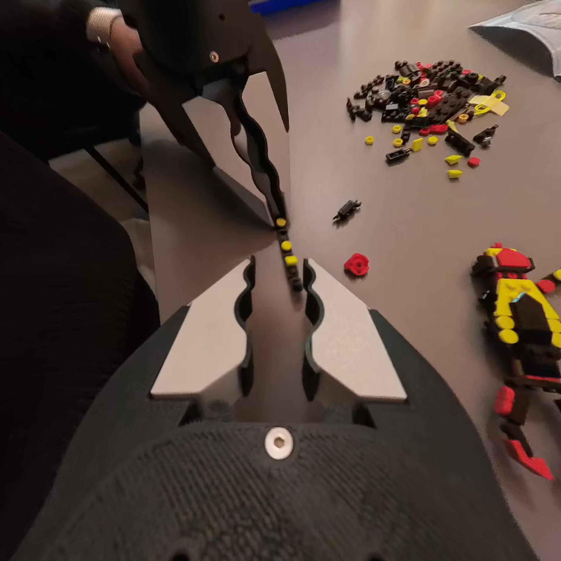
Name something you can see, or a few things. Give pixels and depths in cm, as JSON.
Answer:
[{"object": "model", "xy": [522, 327], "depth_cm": 13.2}]

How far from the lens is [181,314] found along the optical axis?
8.9cm

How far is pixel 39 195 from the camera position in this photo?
18.0 centimetres

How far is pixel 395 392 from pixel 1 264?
0.223 meters

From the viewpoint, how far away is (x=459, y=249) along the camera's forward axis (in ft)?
0.587

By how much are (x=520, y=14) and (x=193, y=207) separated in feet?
1.400

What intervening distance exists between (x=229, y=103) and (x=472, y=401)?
0.876ft

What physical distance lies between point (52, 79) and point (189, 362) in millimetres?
320

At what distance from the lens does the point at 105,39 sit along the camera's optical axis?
0.192 meters

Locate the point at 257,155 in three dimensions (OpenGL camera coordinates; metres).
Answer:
(-0.020, 0.110, -0.206)

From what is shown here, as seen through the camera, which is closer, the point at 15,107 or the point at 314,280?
the point at 314,280

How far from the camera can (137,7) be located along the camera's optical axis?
13.2 centimetres

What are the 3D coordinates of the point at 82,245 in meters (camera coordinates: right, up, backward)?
(-0.150, 0.026, -0.178)

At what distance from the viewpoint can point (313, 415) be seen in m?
0.147

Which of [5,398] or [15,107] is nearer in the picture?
[5,398]

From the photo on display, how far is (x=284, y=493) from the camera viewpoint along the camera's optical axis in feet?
0.141

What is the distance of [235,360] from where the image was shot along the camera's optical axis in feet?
0.236

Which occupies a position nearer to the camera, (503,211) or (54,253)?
(54,253)
